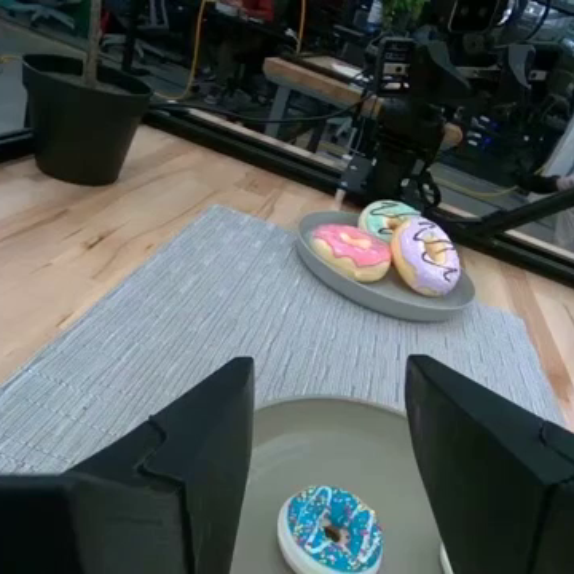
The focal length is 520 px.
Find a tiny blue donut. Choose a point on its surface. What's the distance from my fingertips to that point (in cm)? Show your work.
Where the fingertips would meet: at (335, 383), depth ≈ 11.0 cm
Tiny blue donut: at (327, 526), depth ≈ 23.7 cm
Ahead = object depth − fingertip depth = 23.7 − 11.0 = 12.7 cm
Right of the fingertips ≈ 0.8 cm
Down from the fingertips ≈ 8.9 cm
Total distance = √(ahead² + right² + down²) = √(12.7² + 0.8² + 8.9²) = 15.5 cm
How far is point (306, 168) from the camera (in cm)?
75.5
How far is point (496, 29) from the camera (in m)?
0.52
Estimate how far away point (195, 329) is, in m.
0.37
